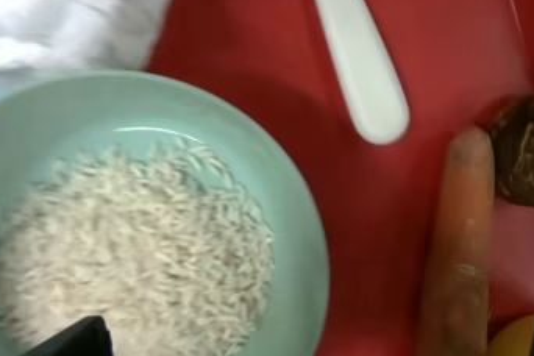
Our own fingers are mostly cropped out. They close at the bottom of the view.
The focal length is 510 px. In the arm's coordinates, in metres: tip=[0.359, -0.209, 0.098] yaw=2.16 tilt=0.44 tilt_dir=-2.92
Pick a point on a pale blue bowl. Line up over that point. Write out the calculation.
Pale blue bowl: at (94, 110)
Spot straight below the gripper: (280, 241)
Error right in the picture ≈ -0.060 m
Error up in the picture ≈ 0.046 m
Picture right, in the arm's axes = (cos(yaw), sin(yaw)) = (cos(2.16), sin(2.16)) = (-0.556, 0.831)
Picture up, in the arm's axes = (-sin(yaw), cos(yaw)) = (-0.831, -0.556)
Move = error right × picture right + error up × picture up = -0.060 × (-0.556, 0.831) + 0.046 × (-0.831, -0.556) = (-0.005, -0.075) m
Target = tip + move = (0.359, -0.209) + (-0.005, -0.075) = (0.354, -0.284) m
Distance to move = √((-0.005)² + (-0.075)²) = 0.075 m
Lined up before moving (within 0.02 m)? 0.075 ≥ 0.02, so no
